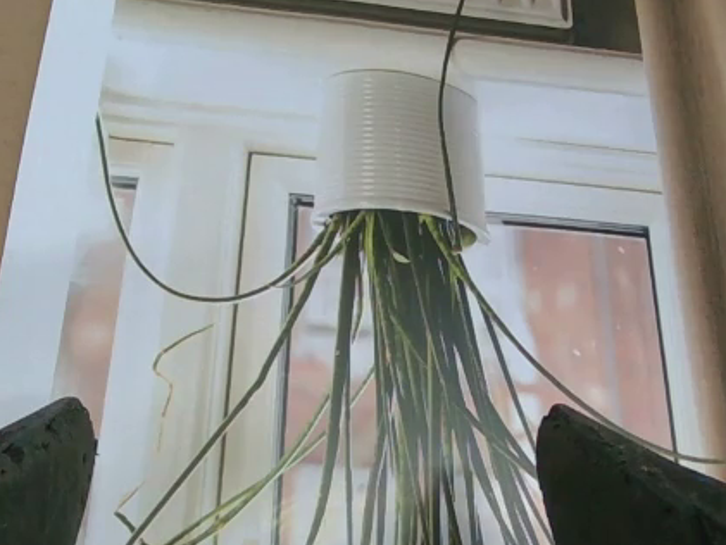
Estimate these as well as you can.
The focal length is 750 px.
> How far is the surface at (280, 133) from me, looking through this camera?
20.4 cm
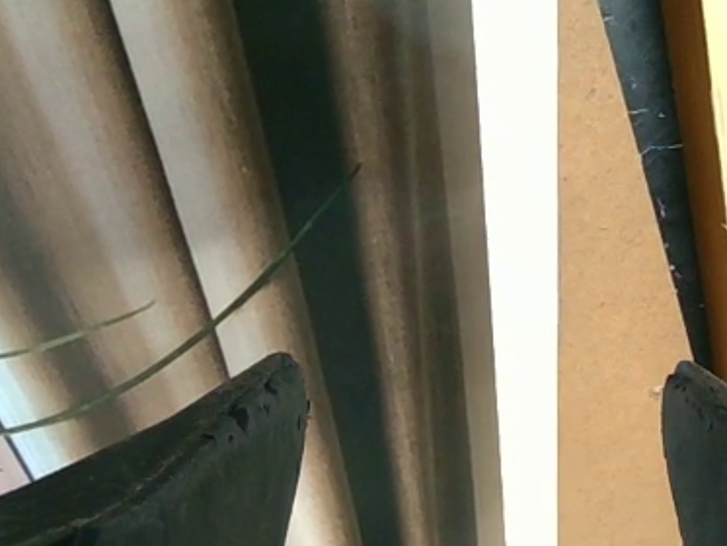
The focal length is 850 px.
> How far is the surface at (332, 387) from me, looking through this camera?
21.3 cm
